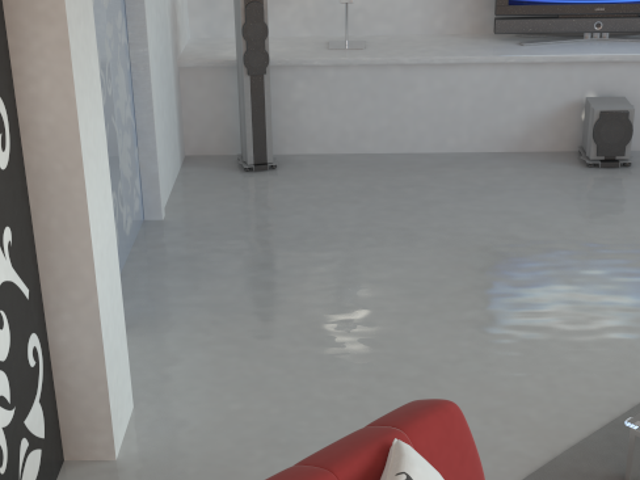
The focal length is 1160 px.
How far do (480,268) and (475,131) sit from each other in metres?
1.92

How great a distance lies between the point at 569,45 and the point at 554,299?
2.64 metres

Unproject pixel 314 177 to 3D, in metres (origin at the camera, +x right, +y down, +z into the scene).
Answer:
(-0.04, -0.39, 7.36)

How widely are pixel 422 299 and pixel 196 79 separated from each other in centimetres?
270

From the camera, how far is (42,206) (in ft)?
13.1

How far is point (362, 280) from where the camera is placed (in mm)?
5903

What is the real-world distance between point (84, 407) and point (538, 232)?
120 inches

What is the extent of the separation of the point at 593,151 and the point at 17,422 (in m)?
4.67

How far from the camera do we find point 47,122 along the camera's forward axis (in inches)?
153

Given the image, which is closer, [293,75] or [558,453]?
[558,453]

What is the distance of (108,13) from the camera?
5.83 metres

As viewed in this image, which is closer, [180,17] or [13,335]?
[13,335]

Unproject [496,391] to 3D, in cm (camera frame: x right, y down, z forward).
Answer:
(74, 63, 484)

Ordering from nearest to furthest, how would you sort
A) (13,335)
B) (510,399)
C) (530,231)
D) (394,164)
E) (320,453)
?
(320,453), (13,335), (510,399), (530,231), (394,164)

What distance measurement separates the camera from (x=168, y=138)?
7.11 metres

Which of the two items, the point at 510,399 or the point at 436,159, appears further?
the point at 436,159

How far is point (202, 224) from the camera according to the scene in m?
6.65

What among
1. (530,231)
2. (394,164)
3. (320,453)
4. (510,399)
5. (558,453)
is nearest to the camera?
(320,453)

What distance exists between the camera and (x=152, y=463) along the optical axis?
14.3 feet

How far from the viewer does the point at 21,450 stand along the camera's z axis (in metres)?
3.83

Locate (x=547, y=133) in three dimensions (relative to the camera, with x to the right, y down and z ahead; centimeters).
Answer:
(149, -70, 771)

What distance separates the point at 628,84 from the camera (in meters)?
7.58

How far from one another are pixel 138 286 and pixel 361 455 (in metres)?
2.96
